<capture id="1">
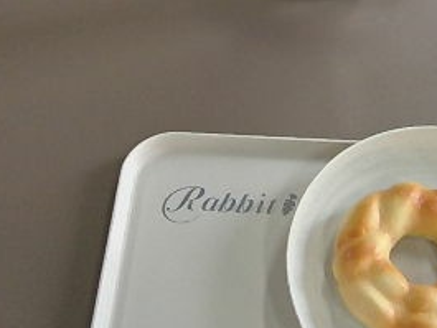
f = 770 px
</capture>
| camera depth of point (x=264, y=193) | 51 cm. |
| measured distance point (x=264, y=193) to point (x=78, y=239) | 12 cm. |
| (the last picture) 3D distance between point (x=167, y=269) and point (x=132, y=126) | 11 cm. |
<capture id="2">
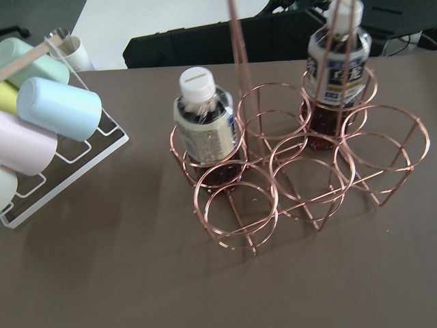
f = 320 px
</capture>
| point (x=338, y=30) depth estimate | 34 cm. |
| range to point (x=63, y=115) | 43 cm. |
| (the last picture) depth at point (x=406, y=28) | 58 cm. |
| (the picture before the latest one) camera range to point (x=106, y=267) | 47 cm. |
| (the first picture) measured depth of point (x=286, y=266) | 48 cm. |
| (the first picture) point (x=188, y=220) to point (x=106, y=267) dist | 6 cm. |
